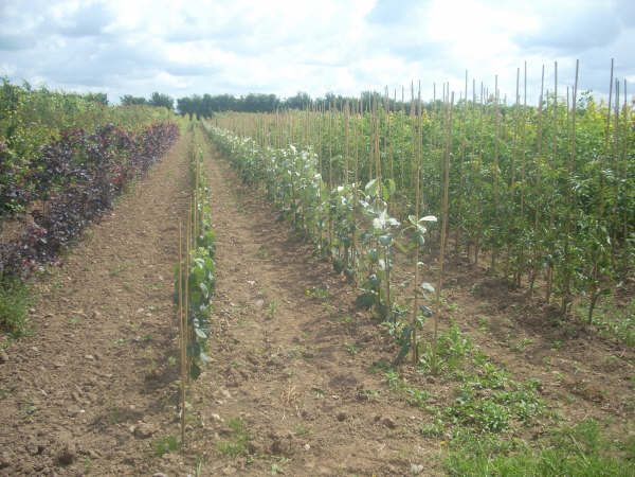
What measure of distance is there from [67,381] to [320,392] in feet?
7.01

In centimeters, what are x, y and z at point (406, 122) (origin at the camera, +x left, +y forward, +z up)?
(-224, 1151, 290)

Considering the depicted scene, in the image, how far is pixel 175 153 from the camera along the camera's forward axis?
26.5 meters

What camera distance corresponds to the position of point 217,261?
23.3 ft

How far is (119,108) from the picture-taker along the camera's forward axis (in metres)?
24.0

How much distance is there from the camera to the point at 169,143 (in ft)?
88.5

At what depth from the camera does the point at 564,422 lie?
3.25 meters

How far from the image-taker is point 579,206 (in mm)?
5445

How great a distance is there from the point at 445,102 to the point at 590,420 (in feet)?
12.4

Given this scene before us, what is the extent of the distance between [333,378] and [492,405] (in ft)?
4.21

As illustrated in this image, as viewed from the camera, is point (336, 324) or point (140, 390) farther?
point (336, 324)

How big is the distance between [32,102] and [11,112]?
525 centimetres

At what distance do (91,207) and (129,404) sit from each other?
5.27 m

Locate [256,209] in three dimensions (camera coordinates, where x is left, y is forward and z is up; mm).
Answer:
(1486, 11211, 711)

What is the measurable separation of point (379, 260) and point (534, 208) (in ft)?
7.46

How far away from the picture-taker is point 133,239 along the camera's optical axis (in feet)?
26.8

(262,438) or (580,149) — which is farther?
(580,149)

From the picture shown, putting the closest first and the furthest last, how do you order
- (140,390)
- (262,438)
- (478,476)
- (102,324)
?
(478,476)
(262,438)
(140,390)
(102,324)

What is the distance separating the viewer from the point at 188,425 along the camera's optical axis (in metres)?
3.28

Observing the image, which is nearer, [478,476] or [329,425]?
[478,476]

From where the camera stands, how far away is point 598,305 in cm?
522

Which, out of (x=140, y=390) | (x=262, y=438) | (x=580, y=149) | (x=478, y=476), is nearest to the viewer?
(x=478, y=476)

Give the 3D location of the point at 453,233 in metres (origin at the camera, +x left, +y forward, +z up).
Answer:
(-2.57, 8.69, 0.09)
